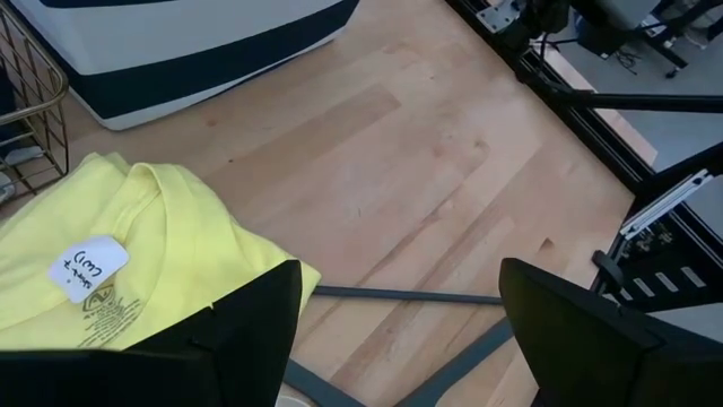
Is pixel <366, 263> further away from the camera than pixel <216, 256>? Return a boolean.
true

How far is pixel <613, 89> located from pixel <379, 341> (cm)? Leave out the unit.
323.2

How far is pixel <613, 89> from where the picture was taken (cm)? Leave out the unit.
277.6

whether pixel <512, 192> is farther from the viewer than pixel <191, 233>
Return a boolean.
true

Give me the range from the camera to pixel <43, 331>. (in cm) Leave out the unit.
24.4

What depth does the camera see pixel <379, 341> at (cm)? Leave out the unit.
37.5

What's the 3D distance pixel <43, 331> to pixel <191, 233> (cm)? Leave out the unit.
11.1

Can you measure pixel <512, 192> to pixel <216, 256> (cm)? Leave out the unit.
42.7

